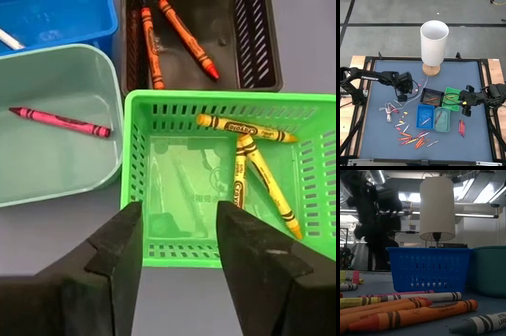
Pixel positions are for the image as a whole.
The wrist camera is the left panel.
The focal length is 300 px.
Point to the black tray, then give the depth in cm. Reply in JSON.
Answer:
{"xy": [264, 56], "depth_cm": 23.0}

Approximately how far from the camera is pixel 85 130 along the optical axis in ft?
0.827

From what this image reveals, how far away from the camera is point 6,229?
0.796 ft

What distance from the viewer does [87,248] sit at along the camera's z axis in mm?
69

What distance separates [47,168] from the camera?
25.1 centimetres

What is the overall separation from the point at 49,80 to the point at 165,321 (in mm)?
209

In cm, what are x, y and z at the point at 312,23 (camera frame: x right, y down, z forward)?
(13.3, -13.4, 28.7)

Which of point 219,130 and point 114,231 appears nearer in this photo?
point 114,231

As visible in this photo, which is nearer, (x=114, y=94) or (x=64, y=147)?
(x=114, y=94)

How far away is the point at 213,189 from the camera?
0.249m

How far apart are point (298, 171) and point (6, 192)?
0.241m

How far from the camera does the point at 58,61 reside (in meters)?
0.222

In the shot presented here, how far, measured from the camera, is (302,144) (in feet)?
0.825

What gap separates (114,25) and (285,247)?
200 millimetres

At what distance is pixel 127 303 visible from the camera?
75mm

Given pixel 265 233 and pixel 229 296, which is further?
pixel 229 296

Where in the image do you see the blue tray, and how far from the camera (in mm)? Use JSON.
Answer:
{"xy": [69, 19], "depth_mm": 281}

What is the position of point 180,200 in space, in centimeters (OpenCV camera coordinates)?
(1.0, 2.6, 24.6)

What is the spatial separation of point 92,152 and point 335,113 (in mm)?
185
